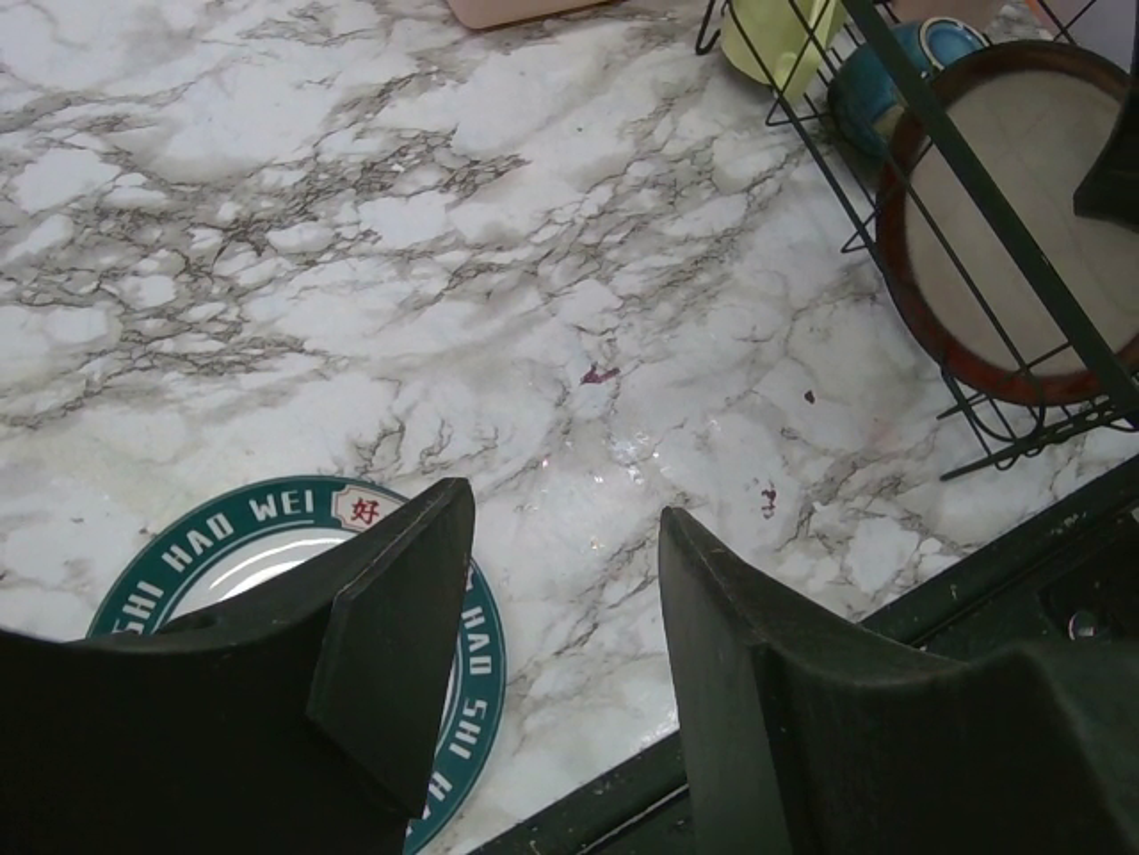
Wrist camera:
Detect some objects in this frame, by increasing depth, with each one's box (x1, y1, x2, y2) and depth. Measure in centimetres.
green and white plate: [89, 476, 505, 853]; 36.3 cm
brown rimmed plate: [876, 41, 1139, 406]; 42.0 cm
black sink: [477, 458, 1139, 855]; 46.6 cm
black wire dish rack: [696, 0, 1139, 479]; 49.2 cm
light green mug: [723, 0, 845, 102]; 49.4 cm
blue mug: [828, 18, 990, 160]; 50.0 cm

